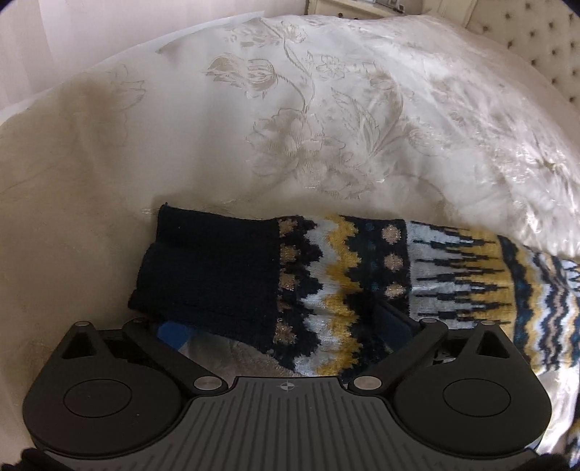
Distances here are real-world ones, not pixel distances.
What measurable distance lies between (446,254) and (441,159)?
117mm

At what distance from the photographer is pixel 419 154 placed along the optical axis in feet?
0.70

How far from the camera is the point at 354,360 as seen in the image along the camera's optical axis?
0.407 feet

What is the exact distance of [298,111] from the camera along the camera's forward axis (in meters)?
0.19

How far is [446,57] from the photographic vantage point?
434mm

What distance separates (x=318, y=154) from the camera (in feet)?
0.59

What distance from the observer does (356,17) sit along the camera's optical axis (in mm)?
956

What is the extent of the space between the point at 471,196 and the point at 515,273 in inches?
3.52

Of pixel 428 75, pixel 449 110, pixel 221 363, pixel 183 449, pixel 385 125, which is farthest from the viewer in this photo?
pixel 428 75

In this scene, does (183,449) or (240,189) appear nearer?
(183,449)

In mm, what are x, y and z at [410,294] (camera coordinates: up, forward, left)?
(-30, 141, -70)

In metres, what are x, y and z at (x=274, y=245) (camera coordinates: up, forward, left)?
(-0.002, 0.141, 0.006)

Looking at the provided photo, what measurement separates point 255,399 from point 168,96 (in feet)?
0.59

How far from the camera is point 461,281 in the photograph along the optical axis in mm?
148

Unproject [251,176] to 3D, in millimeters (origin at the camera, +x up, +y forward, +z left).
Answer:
(39, 158, 21)

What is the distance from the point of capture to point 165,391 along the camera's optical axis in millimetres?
55

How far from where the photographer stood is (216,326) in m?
0.11

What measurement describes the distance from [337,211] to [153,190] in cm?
11.1

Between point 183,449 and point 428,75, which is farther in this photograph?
point 428,75

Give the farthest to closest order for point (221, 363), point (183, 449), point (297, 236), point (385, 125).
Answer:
point (385, 125), point (297, 236), point (221, 363), point (183, 449)

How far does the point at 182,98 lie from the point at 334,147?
0.375 feet

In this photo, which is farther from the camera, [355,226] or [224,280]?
[355,226]

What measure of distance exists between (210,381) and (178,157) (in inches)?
4.97
